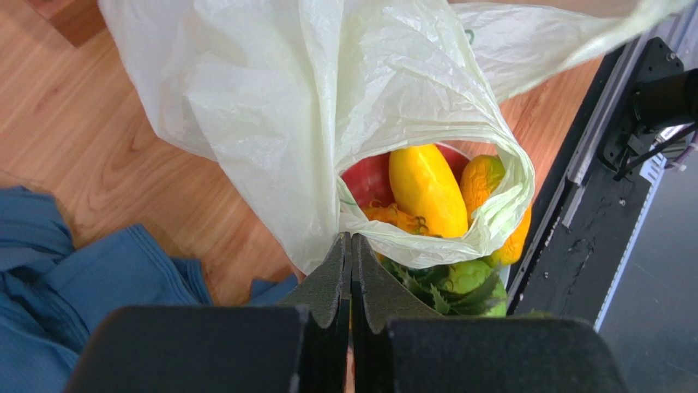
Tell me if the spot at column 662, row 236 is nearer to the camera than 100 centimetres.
Yes

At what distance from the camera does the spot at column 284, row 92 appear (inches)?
6.2 inches

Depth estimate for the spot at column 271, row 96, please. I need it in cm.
15.9 centimetres

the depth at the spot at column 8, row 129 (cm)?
26.1 centimetres

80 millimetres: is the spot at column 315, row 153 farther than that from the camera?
Yes

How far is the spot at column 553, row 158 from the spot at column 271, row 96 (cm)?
38.9 centimetres

